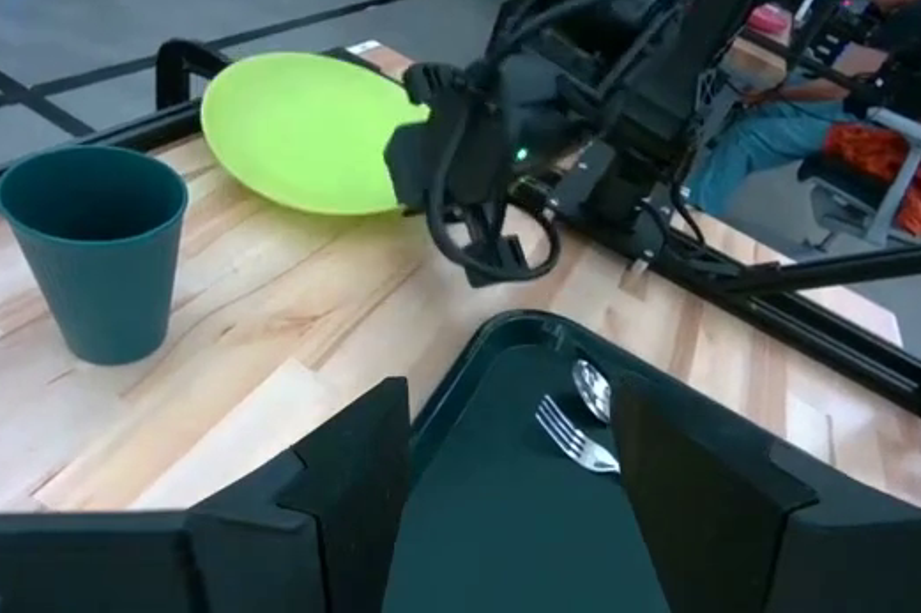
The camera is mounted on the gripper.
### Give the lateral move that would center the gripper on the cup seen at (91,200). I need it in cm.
Left 21.9 centimeters

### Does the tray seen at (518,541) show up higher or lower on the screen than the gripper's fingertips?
Lower

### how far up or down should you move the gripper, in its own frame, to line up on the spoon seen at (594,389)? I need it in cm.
Down 15.4 centimeters

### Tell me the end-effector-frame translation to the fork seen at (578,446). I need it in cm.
Right 7.4 centimeters; down 17.4 centimeters; forward 24.2 centimeters

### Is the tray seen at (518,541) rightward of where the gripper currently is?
Yep

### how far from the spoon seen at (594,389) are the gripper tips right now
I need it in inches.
Around 13.3 inches

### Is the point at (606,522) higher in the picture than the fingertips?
Nope

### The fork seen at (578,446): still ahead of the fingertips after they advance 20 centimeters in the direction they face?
Yep

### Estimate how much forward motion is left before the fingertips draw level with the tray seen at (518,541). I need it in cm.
Around 17.2 centimeters

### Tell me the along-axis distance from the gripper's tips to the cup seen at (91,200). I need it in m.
Around 0.225 meters

